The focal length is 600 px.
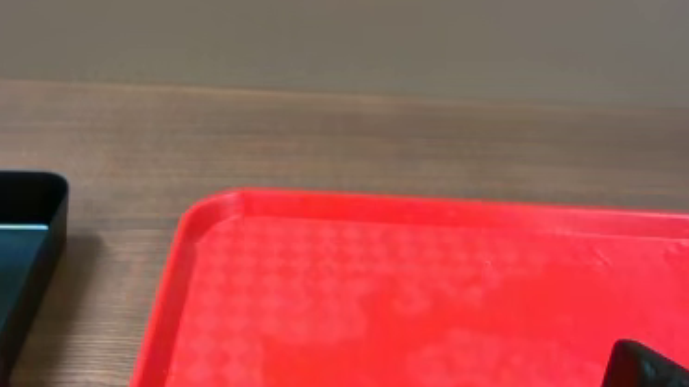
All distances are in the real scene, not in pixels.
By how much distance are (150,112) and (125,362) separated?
0.298 metres

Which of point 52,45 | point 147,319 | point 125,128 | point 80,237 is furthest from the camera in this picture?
point 52,45

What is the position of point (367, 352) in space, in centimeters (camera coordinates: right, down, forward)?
(1.1, 8.4, 32.6)

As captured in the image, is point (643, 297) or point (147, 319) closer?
point (147, 319)

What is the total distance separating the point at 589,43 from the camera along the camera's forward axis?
618 millimetres

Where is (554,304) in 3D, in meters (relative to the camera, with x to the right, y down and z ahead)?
(0.126, 0.066, 0.374)

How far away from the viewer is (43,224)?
0.378 meters

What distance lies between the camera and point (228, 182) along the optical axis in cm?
45.7

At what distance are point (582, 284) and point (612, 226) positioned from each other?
0.231ft

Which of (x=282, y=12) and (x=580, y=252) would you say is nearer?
(x=580, y=252)

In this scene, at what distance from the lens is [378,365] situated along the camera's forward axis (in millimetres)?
320

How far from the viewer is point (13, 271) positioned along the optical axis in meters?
0.347

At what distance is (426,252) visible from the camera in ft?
1.327

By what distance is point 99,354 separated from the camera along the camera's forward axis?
30.7cm

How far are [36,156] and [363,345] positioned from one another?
30.8cm

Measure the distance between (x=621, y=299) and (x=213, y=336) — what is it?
0.818ft

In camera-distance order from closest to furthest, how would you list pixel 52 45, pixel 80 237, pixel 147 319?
pixel 147 319, pixel 80 237, pixel 52 45

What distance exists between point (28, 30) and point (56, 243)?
0.316 m

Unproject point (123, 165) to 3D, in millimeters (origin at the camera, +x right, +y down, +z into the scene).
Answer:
(-175, -22, 463)

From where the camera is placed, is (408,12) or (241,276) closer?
(241,276)

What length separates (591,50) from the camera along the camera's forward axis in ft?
2.041

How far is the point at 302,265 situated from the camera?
38.0 centimetres

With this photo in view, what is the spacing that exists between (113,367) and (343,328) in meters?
0.123
